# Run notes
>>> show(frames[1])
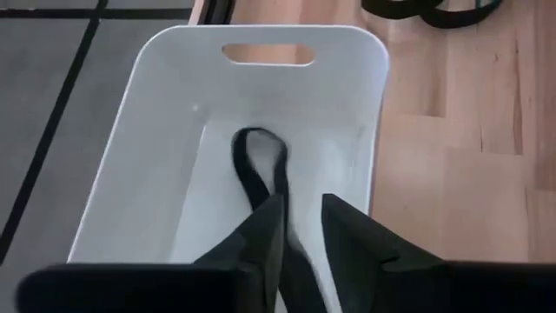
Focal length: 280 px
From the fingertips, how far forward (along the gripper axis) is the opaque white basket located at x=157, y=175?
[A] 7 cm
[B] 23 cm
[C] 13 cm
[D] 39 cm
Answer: A
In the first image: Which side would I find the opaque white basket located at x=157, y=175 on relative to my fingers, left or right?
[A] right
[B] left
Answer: B
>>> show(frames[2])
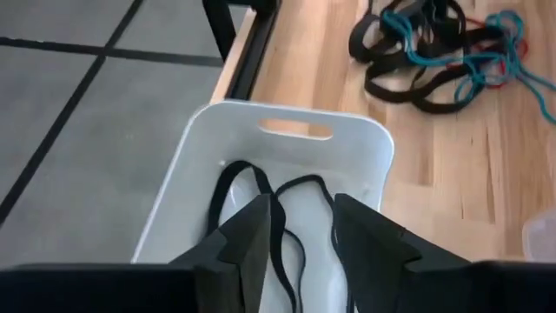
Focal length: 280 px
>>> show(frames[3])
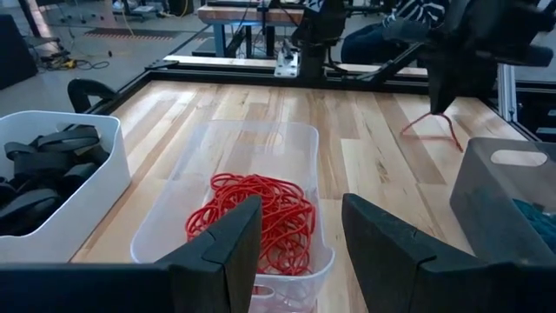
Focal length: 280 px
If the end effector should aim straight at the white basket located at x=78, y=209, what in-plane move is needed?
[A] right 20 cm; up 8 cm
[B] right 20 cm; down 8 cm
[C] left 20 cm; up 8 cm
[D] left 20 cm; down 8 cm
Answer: D
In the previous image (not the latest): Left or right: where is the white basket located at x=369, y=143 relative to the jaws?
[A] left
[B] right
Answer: B
